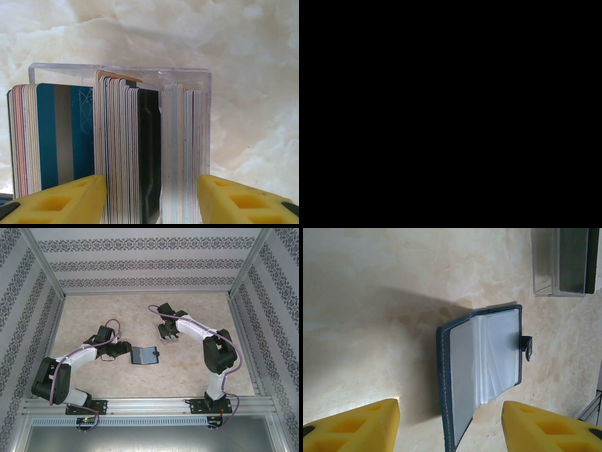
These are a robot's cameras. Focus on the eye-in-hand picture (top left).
Relative to where the hand is now, is the credit cards @ column 126, row 149 left or right?
=> Hmm, left.
As viewed from the wrist camera, by how much is the credit cards @ column 126, row 149 above or below the gripper's line? I need it in mm. A rough figure will do.
=> It's 17 millimeters up.
What's the remaining forward stroke to the credit cards @ column 126, row 149? I need it in mm. A rough figure will do.
=> 5 millimeters along the approach axis.
